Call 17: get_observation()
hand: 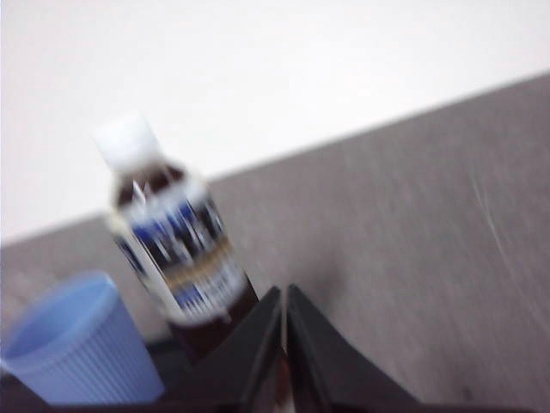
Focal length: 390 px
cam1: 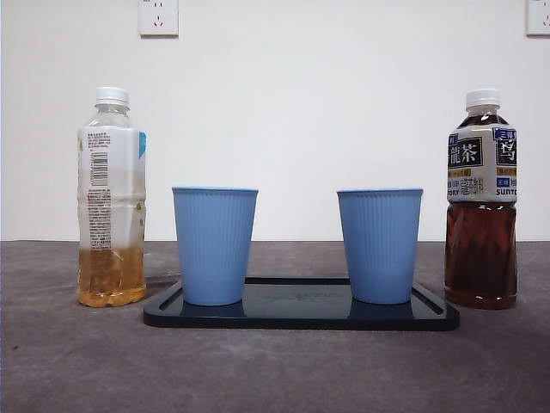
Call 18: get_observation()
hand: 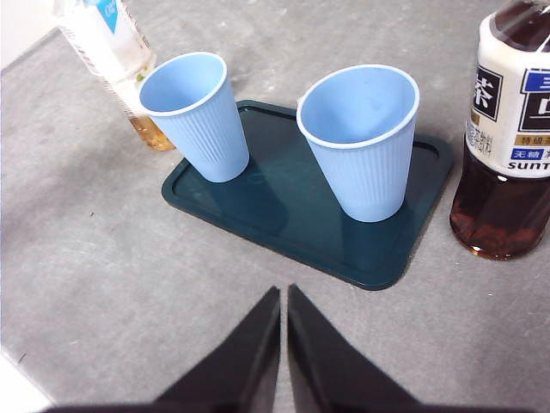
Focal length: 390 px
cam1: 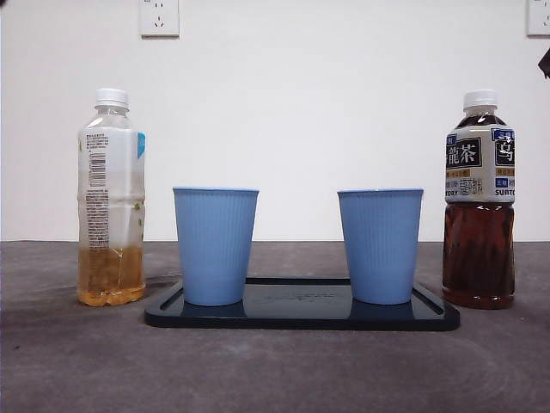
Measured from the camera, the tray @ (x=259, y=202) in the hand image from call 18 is 0.377 m away.
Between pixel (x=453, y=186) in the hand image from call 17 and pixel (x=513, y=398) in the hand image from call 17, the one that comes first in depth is pixel (x=513, y=398) in the hand image from call 17.
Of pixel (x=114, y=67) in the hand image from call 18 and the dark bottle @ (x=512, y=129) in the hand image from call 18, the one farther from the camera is pixel (x=114, y=67) in the hand image from call 18.
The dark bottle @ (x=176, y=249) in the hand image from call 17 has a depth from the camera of 0.216 m.
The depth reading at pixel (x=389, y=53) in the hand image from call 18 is 0.462 m.
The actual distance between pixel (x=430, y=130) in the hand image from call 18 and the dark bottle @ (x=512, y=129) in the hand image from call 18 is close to 0.191 m.
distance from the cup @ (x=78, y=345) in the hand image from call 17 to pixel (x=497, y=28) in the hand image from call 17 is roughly 0.714 m
